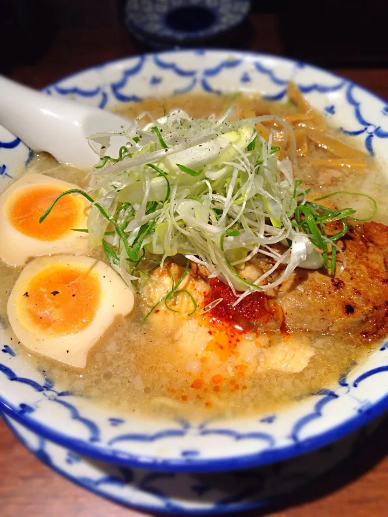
The scene depth at the egg white at (75,340) is 236 millimeters.
The egg yolk at (60,300) and the halved soft-boiled egg at (66,305) sit about 4 millimeters from each other.
distance from the surface at (7,139) to the egg white at (75,340) is roughly 121 millimeters
The real-world distance between the surface at (361,198) and the surface at (385,435) is approximately 108 millimeters.
The halved soft-boiled egg at (66,305) lies at roughly 241 millimeters from the camera.
The egg yolk at (60,300) sits 243 millimeters from the camera.
